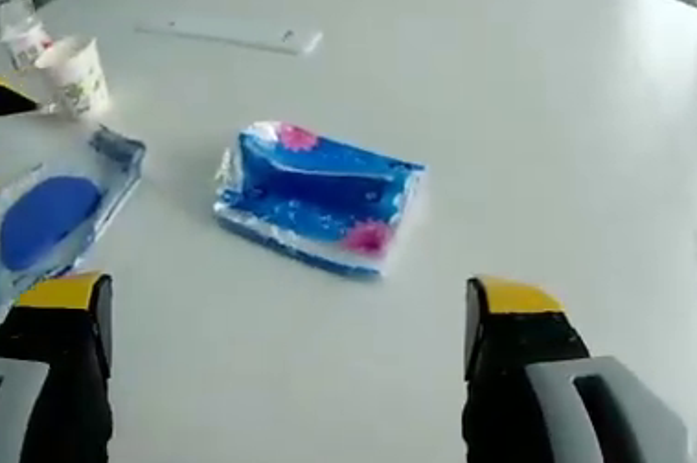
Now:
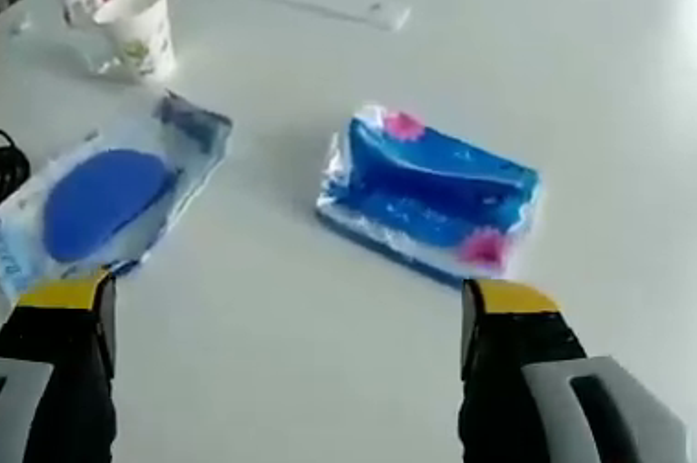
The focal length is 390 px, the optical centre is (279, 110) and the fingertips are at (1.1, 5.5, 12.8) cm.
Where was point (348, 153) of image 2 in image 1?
[239, 163]
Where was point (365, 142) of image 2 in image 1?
[252, 152]
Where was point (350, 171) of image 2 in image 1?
[242, 179]
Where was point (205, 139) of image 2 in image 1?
[125, 162]
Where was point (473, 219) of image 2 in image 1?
[356, 213]
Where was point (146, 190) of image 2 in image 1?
[80, 208]
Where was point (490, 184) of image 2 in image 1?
[363, 180]
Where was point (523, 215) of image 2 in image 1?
[399, 206]
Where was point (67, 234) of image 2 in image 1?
[18, 248]
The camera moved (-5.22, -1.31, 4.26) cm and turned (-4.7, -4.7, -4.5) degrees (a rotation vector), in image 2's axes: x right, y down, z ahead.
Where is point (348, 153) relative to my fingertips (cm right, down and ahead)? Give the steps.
Same point in image 1: (239, 163)
Lens distortion: small
With the camera's turn undone = (239, 163) rotated by (4.7, 4.7, 4.5) degrees = (269, 129)
Parallax in x = 269 - 348 = -79 px
Pixels from centre = 269 - 279 = -10 px
Depth = (focal length × move right - pixels from centre × move ahead) / parallax = (390 × (-5.22) - (-10) × 4.26) / (-79) = (-2035.8 - (-42.6)) / (-79) = -1993.2 / (-79) = 25.2 cm
Right of the camera = (x - centre x) × depth / focal length = (348 - 279) × 25.2 / 390 = 4.5 cm
Down from the camera = (y - centre y) × depth / focal length = (153 - 110) × 25.2 / 390 = 2.8 cm
From the fingertips = (right, down, depth) - fingertips = (4.5, 2.8, 25.2) - (1.1, 5.5, 12.8) = (3.4, -2.7, 12.4) cm
Would the fingertips close on that exact spot? no
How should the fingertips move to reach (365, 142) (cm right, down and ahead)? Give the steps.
Same point in image 1: (252, 152)
Lens distortion: small
With the camera's turn undone = (252, 152) rotated by (4.7, 4.7, 4.5) degrees = (282, 119)
Parallax in x = 282 - 365 = -83 px
Pixels from centre = 282 - 279 = 3 px
Depth = (focal length × move right - pixels from centre × move ahead) / parallax = (390 × (-5.22) - 3 × 4.26) / (-83) = (-2035.8 - 12.78) / (-83) = -2048.58 / (-83) = 24.7 cm
Right of the camera = (x - centre x) × depth / focal length = (365 - 279) × 24.7 / 390 = 5.4 cm
Down from the camera = (y - centre y) × depth / focal length = (142 - 110) × 24.7 / 390 = 2.0 cm
From the fingertips = (right, down, depth) - fingertips = (5.4, 2.0, 24.7) - (1.1, 5.5, 12.8) = (4.3, -3.5, 11.9) cm
Would the fingertips close on that exact spot? no
